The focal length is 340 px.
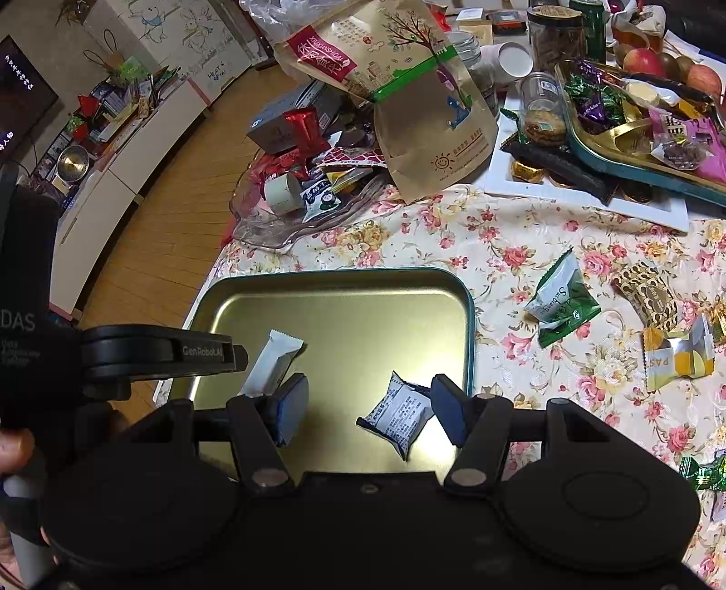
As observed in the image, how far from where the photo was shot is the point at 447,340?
0.285 m

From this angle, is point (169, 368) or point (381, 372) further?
point (381, 372)

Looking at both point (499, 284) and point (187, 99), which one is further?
point (187, 99)

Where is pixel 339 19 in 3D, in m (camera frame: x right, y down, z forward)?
(-0.034, -0.289, 0.263)

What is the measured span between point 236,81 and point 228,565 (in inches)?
103.50

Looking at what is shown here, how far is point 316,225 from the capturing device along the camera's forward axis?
0.363 metres

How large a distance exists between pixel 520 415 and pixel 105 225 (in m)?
1.910

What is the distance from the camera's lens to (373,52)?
27.1 cm

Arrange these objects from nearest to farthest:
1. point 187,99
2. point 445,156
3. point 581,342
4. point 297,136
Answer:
point 581,342
point 445,156
point 297,136
point 187,99

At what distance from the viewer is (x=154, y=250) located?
1175mm

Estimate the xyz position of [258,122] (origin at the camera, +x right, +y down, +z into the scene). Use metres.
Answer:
(-0.164, -0.255, 0.427)

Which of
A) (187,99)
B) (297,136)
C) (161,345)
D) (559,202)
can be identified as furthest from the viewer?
(187,99)

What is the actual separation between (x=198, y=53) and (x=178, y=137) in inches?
26.66

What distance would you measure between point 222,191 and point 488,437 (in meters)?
1.305

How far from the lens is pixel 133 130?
133.5cm

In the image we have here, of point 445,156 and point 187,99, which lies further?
point 187,99

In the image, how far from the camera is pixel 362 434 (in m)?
0.272

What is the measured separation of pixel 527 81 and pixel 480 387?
37.6 centimetres

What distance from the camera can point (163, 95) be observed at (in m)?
1.420

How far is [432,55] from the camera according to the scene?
292 mm

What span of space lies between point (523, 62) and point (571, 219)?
234 mm

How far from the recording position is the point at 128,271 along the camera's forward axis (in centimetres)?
121.0

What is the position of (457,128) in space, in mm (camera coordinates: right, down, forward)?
(90, -180, 319)
